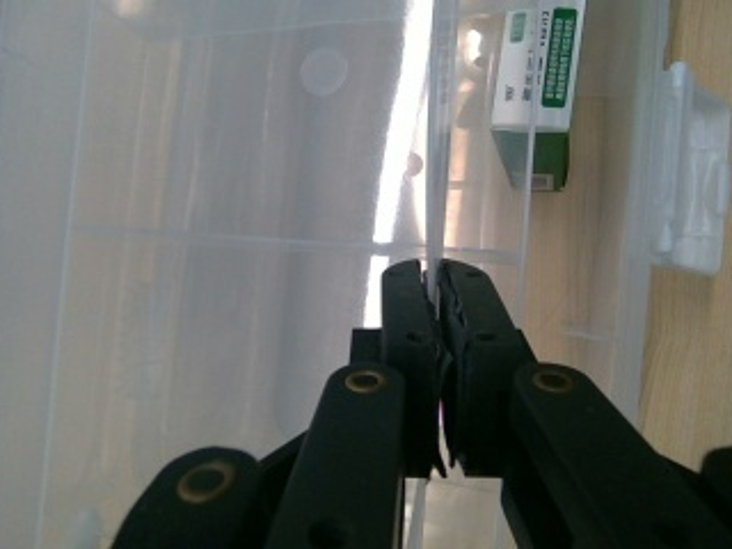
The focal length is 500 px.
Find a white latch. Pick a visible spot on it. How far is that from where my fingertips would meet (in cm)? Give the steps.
Where the fingertips would meet: pixel (426, 302), depth ~ 11.2 cm
White latch: pixel (694, 252), depth ~ 19.1 cm
Ahead = object depth - fingertip depth = 19.1 - 11.2 = 7.9 cm
Right of the fingertips ~ 11.2 cm
Down from the fingertips ~ -1.4 cm
Distance = sqrt(ahead**2 + right**2 + down**2) = sqrt(7.9**2 + 11.2**2 + (-1.4)**2) = 13.8 cm
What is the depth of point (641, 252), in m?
0.164
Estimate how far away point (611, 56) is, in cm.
25.7
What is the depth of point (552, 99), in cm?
17.6
